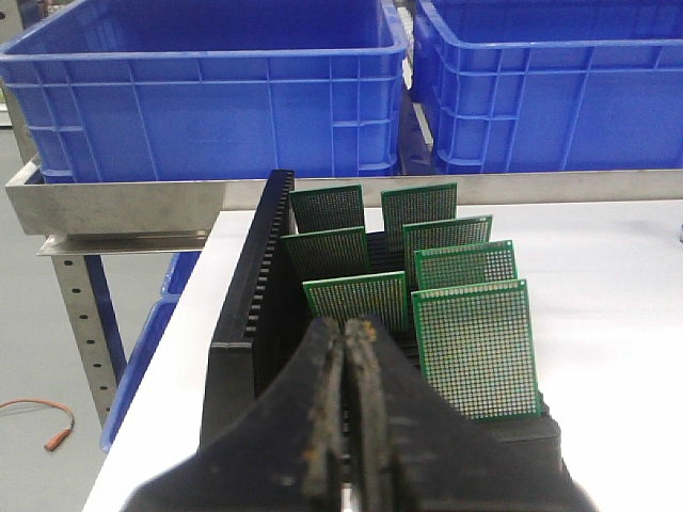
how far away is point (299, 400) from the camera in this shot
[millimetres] Approximately 83 mm.
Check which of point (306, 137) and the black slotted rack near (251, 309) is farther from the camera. Point (306, 137).
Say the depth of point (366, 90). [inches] Approximately 21.7 in.
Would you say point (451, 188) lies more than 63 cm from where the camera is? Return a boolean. False
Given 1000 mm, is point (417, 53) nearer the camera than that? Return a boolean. True
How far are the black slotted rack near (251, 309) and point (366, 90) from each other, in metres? Approximately 0.341 m.
